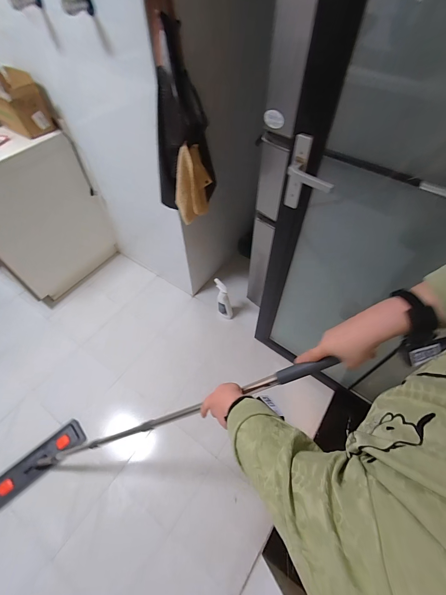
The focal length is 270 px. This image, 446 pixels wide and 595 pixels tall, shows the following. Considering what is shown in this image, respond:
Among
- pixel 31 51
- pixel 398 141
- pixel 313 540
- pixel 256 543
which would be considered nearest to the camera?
pixel 313 540

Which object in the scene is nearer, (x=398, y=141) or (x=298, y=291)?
(x=298, y=291)

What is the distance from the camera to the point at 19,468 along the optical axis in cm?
114.3

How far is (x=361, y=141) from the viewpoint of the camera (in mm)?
1688

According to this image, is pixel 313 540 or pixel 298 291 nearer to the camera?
pixel 313 540

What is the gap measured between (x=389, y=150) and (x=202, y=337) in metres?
1.684

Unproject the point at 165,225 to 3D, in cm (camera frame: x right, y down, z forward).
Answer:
(-38.2, -47.5, 178.6)

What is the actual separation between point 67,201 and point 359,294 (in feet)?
5.093

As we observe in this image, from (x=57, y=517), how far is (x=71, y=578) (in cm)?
21.6

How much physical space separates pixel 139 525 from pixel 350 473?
4.225 feet

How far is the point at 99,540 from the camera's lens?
110.8 centimetres

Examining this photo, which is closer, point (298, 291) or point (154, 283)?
point (298, 291)

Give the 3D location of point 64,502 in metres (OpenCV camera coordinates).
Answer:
(-0.669, 0.863, 1.135)

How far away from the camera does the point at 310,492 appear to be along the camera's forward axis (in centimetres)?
23.2

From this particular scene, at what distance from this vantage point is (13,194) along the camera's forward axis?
3.949 ft

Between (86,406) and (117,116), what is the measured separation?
1.375 meters

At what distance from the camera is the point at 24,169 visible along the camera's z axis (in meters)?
1.172

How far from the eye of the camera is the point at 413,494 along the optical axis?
0.163 m

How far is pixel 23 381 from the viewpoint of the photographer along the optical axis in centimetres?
141.1

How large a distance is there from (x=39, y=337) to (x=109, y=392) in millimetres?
578

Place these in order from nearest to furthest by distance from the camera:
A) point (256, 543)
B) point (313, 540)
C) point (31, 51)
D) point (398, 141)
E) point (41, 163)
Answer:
point (313, 540), point (256, 543), point (41, 163), point (31, 51), point (398, 141)

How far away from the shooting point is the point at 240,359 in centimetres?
142.4

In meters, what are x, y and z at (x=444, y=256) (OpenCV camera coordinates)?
(0.907, -0.169, 1.103)
